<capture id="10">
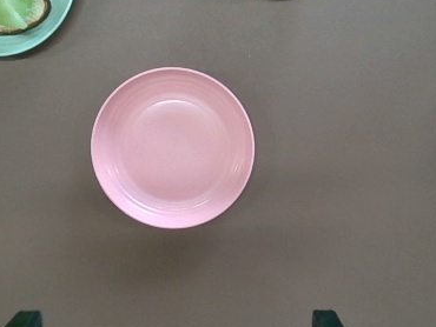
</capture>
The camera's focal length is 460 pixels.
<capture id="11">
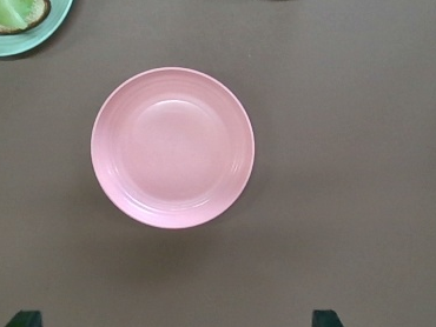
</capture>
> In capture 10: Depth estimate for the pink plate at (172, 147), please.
23 inches
